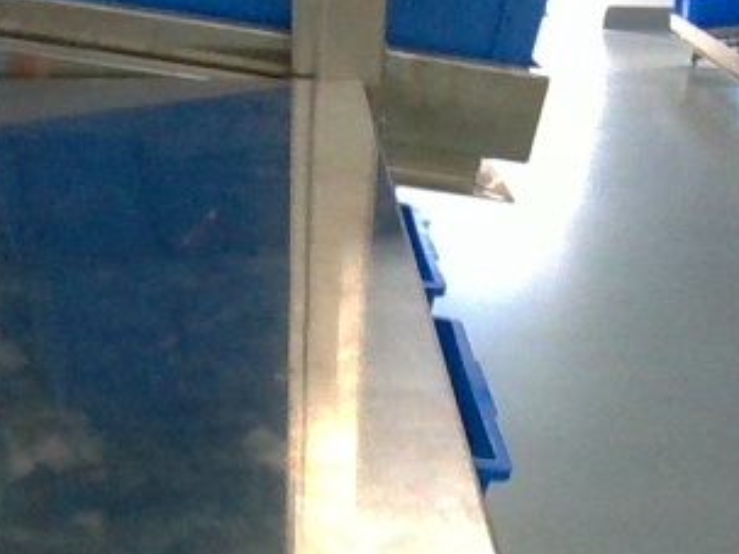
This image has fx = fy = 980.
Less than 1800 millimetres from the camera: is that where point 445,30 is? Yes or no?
yes
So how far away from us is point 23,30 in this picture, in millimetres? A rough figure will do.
723 millimetres
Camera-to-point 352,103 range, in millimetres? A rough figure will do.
652 millimetres
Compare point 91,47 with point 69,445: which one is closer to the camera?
point 69,445
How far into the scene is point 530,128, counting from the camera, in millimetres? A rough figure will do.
800 millimetres
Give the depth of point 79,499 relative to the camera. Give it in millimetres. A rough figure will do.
259 millimetres
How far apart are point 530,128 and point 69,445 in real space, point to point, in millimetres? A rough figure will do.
582 millimetres
